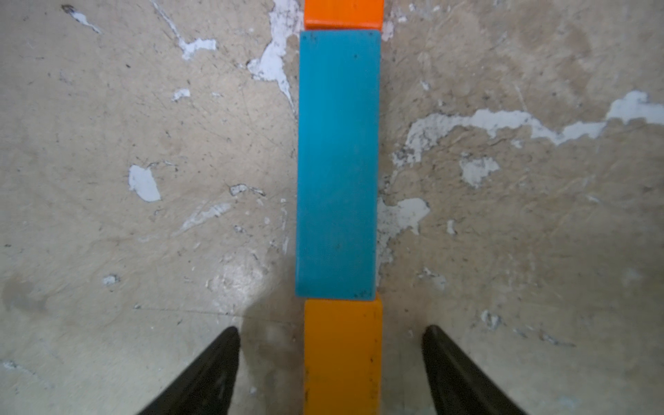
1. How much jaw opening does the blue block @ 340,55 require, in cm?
2.9
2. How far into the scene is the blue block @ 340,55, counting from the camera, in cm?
8.4
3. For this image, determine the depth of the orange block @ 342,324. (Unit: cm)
8.7
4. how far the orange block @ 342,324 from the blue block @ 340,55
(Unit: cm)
9.2
